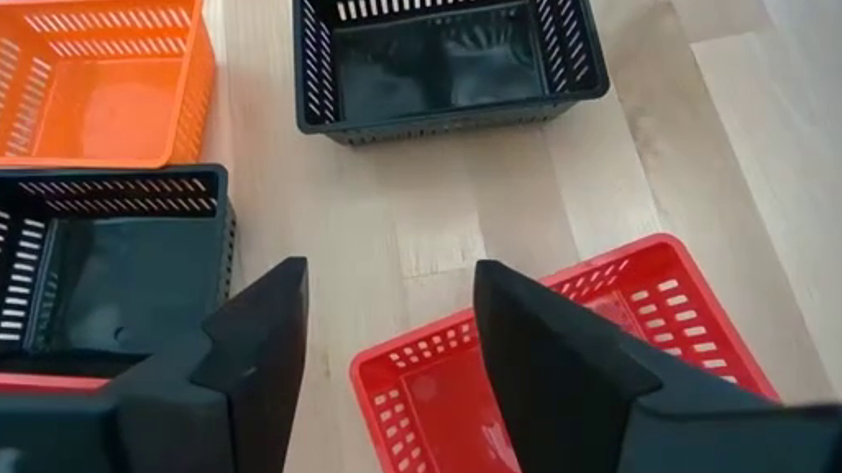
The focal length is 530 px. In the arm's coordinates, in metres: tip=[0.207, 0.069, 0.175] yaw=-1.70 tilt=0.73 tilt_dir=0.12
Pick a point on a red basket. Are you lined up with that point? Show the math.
Red basket: at (417, 376)
Going straight down, the gripper lands at: (434, 334)
Offset right in the picture ~ -0.014 m
Offset up in the picture ~ -0.018 m
Picture right, in the arm's axes = (cos(yaw), sin(yaw)) = (cos(-1.70), sin(-1.70)) = (-0.129, -0.992)
Picture up, in the arm's axes = (-sin(yaw), cos(yaw)) = (0.992, -0.129)
Move = offset right * picture right + offset up * picture up = -0.014 * (-0.129, -0.992) + (-0.018) * (0.992, -0.129) = (-0.016, 0.016) m
New position = tip + move = (0.207, 0.069) + (-0.016, 0.016) = (0.191, 0.085) m
Length of the move = sqrt((-0.016)**2 + 0.016**2) = 0.023 m
Lined up (within 0.02 m)? 0.023 >= 0.02, so no
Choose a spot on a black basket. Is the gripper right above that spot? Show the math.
Black basket: at (447, 35)
Going straight down, the gripper lands at: (434, 334)
Offset right in the picture ~ 0.015 m
Offset up in the picture ~ 0.194 m
Picture right, in the arm's axes = (cos(yaw), sin(yaw)) = (cos(-1.70), sin(-1.70)) = (-0.129, -0.992)
Picture up, in the arm's axes = (-sin(yaw), cos(yaw)) = (0.992, -0.129)
Move = offset right * picture right + offset up * picture up = 0.015 * (-0.129, -0.992) + 0.194 * (0.992, -0.129) = (0.191, -0.040) m
New position = tip + move = (0.207, 0.069) + (0.191, -0.040) = (0.398, 0.029) m
Length of the move = sqrt(0.191**2 + (-0.040)**2) = 0.195 m
Lined up (within 0.02 m)? 0.195 >= 0.02, so no
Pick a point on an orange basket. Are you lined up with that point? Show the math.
Orange basket: at (86, 91)
Going straight down, the gripper lands at: (434, 334)
Offset right in the picture ~ -0.245 m
Offset up in the picture ~ 0.179 m
Picture right, in the arm's axes = (cos(yaw), sin(yaw)) = (cos(-1.70), sin(-1.70)) = (-0.129, -0.992)
Picture up, in the arm's axes = (-sin(yaw), cos(yaw)) = (0.992, -0.129)
Move = offset right * picture right + offset up * picture up = -0.245 * (-0.129, -0.992) + 0.179 * (0.992, -0.129) = (0.209, 0.220) m
New position = tip + move = (0.207, 0.069) + (0.209, 0.220) = (0.416, 0.289) m
Length of the move = sqrt(0.209**2 + 0.220**2) = 0.303 m
Lined up (within 0.02 m)? 0.303 >= 0.02, so no
